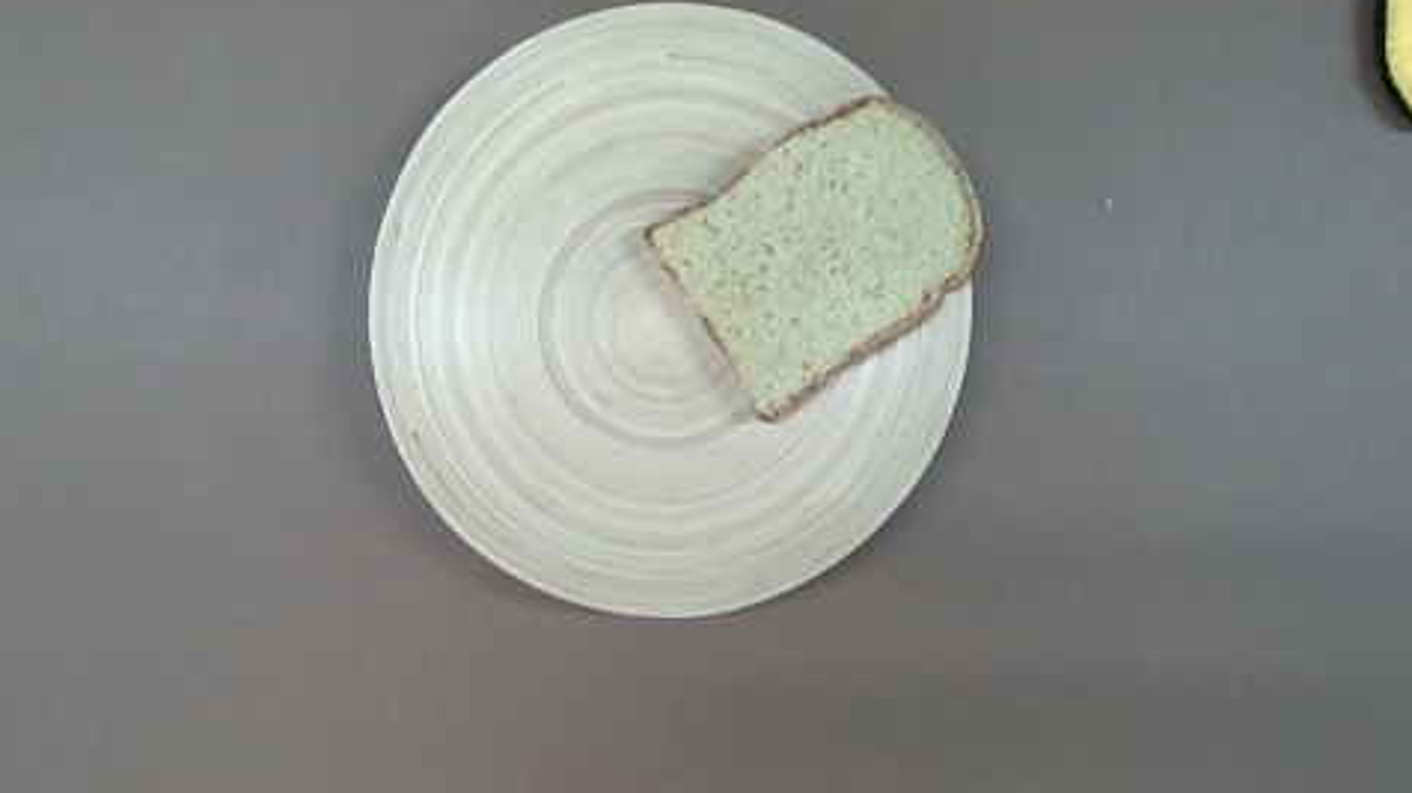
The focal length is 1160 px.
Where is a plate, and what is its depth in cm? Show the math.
Pixel: (569, 414)
Opposite edges: (536, 38), (783, 588)
Apparent size = √((783 - 536)² + (588 - 38)²) = 603 px
True size ≈ 30.3 cm
Depth = focal length × true size / apparent size = 1160 × 30.3 / 603 = 58.3 cm
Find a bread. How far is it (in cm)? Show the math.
Pixel: (833, 245)
Opposite edges: (707, 328), (955, 157)
Apparent size = √((955 - 707)² + (328 - 157)²) = 301 px
True size ≈ 14.0 cm
Depth = focal length × true size / apparent size = 1160 × 14.0 / 301 = 54.0 cm
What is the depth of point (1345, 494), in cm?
62.2
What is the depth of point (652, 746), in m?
0.66
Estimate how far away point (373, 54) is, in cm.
59.9
